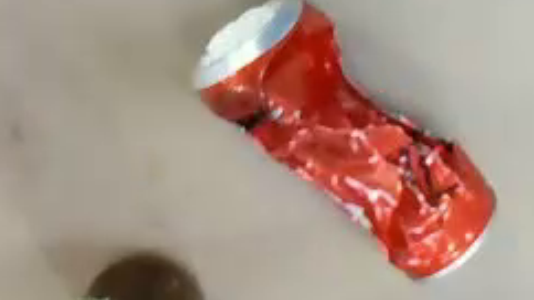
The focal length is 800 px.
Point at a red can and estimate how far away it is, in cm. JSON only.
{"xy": [270, 73], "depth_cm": 27.9}
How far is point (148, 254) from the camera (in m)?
0.33
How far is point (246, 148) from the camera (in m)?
0.33
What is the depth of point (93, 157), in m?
0.32
